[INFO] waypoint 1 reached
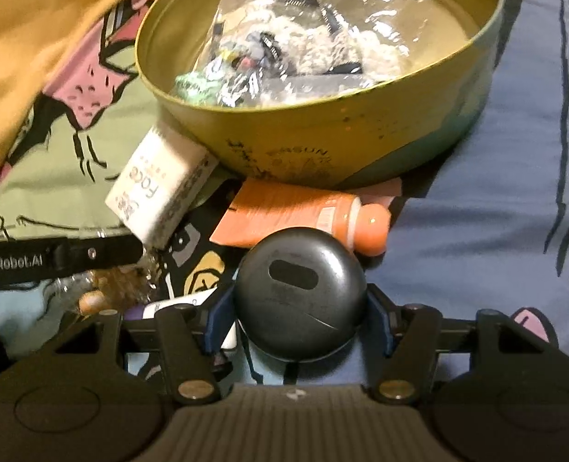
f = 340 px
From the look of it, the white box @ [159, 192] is 22 cm from the camera.
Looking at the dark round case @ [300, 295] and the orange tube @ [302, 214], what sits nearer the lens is the dark round case.
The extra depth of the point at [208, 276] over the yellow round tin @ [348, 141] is 5 cm.
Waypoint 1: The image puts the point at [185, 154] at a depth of 22 cm.
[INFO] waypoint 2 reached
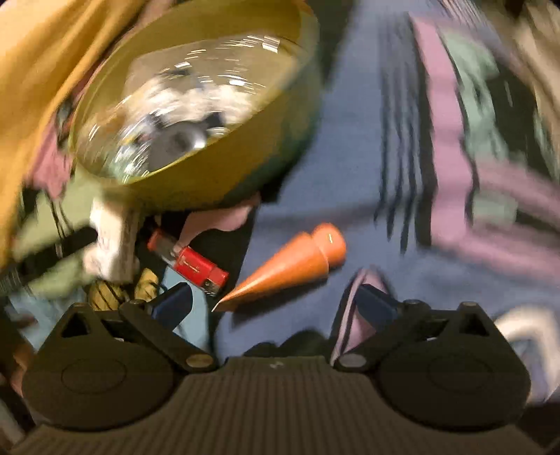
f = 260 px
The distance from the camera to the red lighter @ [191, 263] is 21 cm.
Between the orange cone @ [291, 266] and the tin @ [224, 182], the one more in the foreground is the orange cone.
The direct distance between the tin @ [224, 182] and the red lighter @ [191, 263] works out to 7 cm.
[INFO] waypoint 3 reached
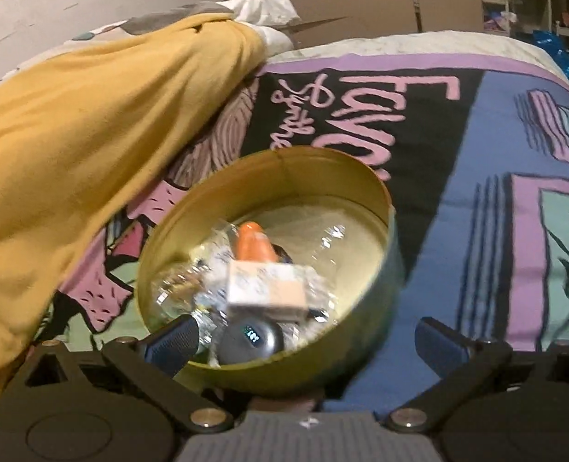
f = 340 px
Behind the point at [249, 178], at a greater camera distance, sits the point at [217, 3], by 40 cm.
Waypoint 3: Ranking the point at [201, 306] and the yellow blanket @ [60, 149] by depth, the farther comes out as the yellow blanket @ [60, 149].
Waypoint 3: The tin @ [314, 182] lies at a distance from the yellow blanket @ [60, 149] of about 41 cm.
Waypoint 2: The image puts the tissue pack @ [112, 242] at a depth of 21 cm.
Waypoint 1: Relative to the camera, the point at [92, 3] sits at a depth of 36 cm.
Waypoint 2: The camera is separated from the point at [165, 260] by 22 cm.
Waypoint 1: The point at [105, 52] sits 35 cm from the camera.
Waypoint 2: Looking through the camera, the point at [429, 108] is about 20 cm away.
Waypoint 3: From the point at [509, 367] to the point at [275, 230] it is 38 cm.
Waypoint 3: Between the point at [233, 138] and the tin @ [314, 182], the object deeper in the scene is the point at [233, 138].
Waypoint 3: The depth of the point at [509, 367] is 7 cm.
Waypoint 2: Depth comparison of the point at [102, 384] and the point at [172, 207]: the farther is the point at [172, 207].
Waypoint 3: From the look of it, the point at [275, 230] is 44 cm from the camera.
